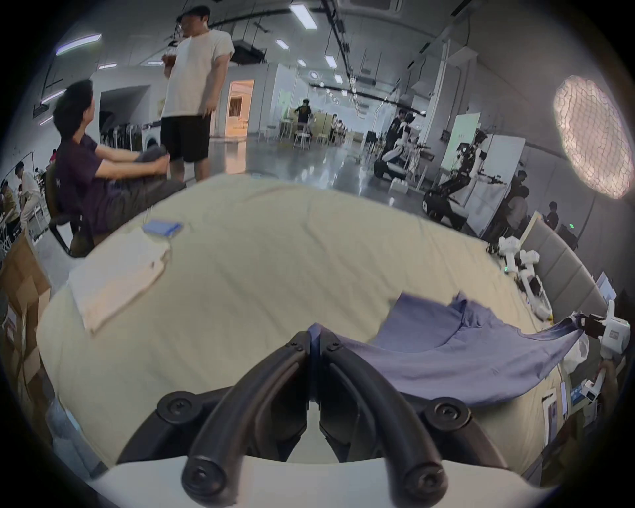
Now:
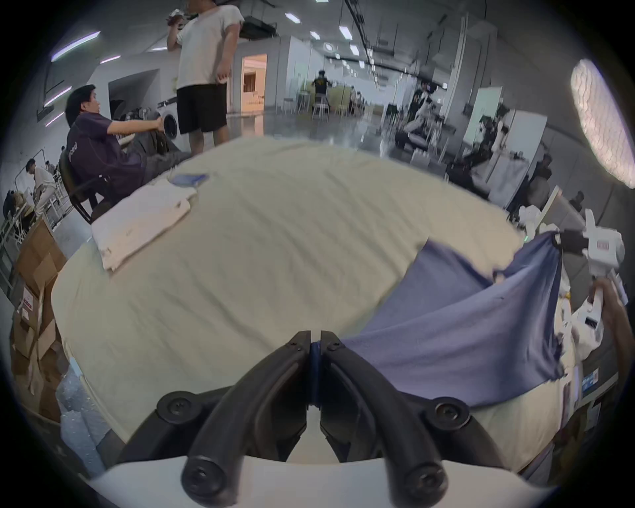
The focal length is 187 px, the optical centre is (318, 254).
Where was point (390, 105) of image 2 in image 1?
[370, 132]
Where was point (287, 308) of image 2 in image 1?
hidden
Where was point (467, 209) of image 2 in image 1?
[445, 249]
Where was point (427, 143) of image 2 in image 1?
[405, 170]
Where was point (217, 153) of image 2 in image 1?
[194, 194]
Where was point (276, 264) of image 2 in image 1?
[250, 340]
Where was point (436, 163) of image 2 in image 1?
[414, 191]
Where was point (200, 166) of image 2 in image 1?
[175, 211]
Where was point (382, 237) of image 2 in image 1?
[356, 302]
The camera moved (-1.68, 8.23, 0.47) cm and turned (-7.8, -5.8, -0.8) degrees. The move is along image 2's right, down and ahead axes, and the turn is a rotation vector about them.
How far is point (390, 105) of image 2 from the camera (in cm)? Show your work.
In image 1: (370, 132)
Lens distortion: too large to triangulate
Depth by eye ≈ 426.5 cm
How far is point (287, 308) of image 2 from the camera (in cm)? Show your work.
In image 1: hidden, so can't triangulate
Depth by eye ≈ 24.4 cm
